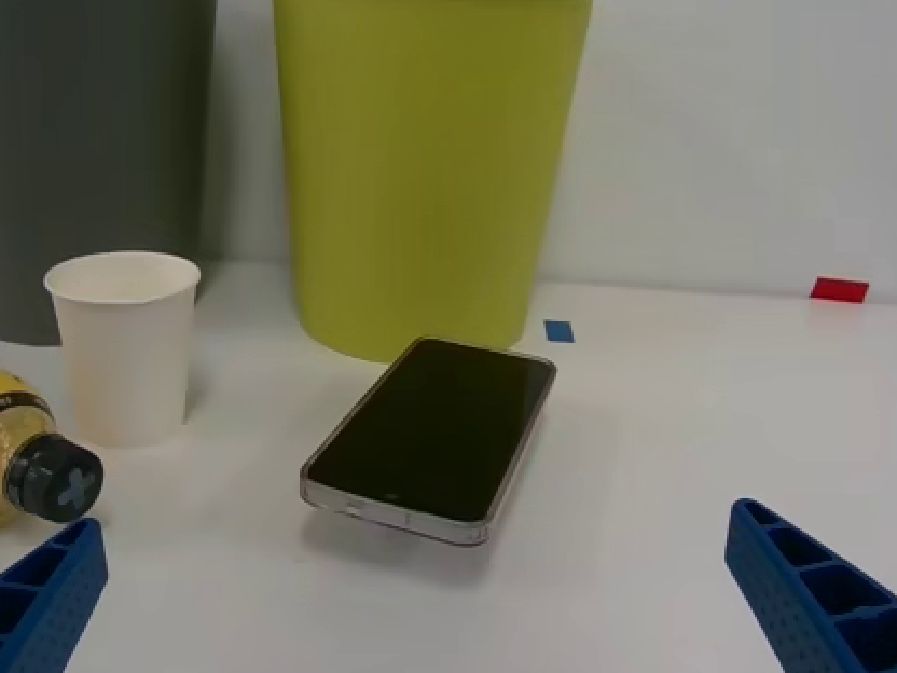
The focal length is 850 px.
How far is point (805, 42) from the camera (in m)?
0.610
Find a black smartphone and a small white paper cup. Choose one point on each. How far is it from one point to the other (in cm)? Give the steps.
Black smartphone: at (434, 436), depth ≈ 37.4 cm
Small white paper cup: at (126, 344), depth ≈ 39.2 cm
Difference in the image plane ≈ 14.8 cm
Depth difference = 39.2 - 37.4 = 1.8 cm
Straight-line distance = sqrt(difference in the image plane^2 + depth difference^2) = sqrt(14.8^2 + 1.8^2) = 14.9 cm
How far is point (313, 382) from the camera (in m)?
0.501
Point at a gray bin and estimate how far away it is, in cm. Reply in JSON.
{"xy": [54, 136], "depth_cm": 46.4}
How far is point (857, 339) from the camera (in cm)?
61.9
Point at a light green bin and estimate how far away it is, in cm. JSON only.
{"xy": [434, 162], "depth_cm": 47.4}
